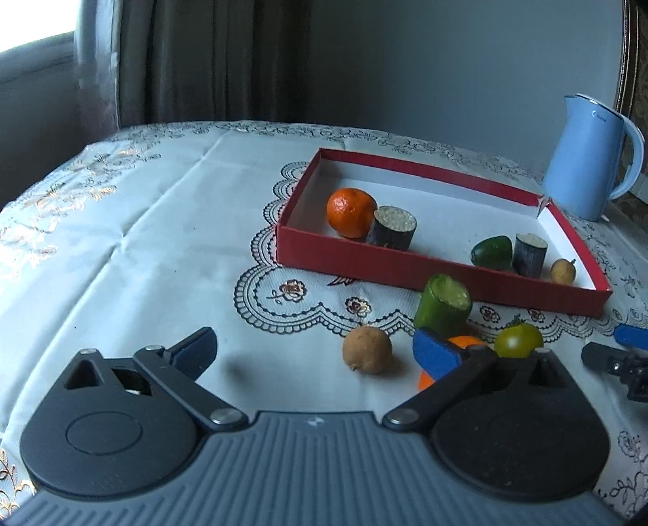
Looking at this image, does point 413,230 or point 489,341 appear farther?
point 413,230

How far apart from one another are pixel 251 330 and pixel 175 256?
0.306 ft

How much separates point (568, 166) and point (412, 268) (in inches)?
19.03

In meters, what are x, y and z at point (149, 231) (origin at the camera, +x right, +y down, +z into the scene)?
(-0.146, -0.022, 0.235)

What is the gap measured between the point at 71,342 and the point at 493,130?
1.28m

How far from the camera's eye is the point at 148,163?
1.177 ft

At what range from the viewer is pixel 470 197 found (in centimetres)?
33.5

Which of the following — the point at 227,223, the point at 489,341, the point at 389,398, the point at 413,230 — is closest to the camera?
the point at 389,398

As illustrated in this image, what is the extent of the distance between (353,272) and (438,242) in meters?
0.10

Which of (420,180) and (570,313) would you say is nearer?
(570,313)

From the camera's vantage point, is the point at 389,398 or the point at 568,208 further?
the point at 568,208

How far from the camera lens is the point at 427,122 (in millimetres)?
1038

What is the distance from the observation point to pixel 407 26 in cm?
85.2

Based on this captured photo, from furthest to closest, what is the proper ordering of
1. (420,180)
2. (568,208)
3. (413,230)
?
(568,208) → (420,180) → (413,230)

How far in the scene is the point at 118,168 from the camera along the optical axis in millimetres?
346

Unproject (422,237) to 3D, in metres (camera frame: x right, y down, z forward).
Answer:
(0.097, -0.017, 0.265)

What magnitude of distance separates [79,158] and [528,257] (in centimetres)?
65.6

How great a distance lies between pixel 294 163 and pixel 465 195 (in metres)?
0.22

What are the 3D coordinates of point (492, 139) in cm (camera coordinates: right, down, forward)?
(68.1, -45.3, 96.3)

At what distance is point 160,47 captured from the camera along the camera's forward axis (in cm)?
50.2

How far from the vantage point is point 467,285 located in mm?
195

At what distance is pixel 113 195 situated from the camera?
285mm

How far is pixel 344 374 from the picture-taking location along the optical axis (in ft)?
0.50
